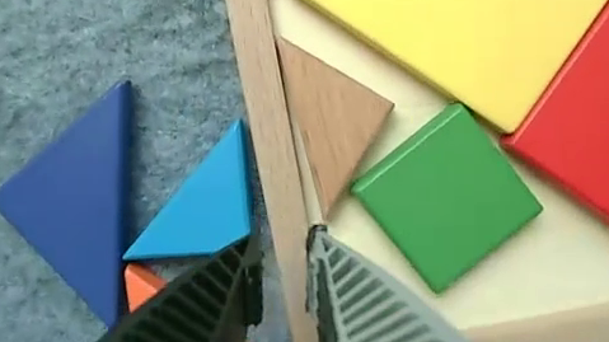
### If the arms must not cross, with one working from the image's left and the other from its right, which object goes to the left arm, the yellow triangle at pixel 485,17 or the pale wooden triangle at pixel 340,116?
The pale wooden triangle.

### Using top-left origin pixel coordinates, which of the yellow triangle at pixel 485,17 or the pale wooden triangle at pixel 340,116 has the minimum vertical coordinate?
The yellow triangle.

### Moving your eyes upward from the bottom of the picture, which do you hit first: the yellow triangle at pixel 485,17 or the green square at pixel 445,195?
The green square.

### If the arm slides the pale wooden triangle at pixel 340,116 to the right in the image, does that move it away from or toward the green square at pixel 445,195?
Toward.

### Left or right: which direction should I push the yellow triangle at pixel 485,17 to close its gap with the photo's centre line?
Left.

